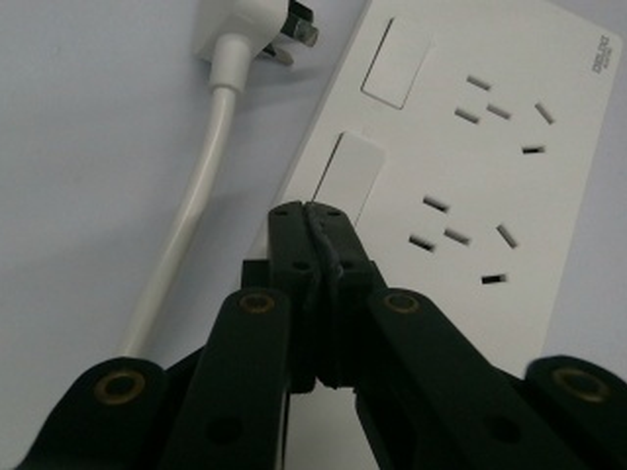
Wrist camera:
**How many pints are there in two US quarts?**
There are four pints in two US quarts.

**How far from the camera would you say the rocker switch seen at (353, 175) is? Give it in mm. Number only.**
122

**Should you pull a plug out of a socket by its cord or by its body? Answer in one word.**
Body

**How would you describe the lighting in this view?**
Dim and rather flat

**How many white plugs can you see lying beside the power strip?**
Just one

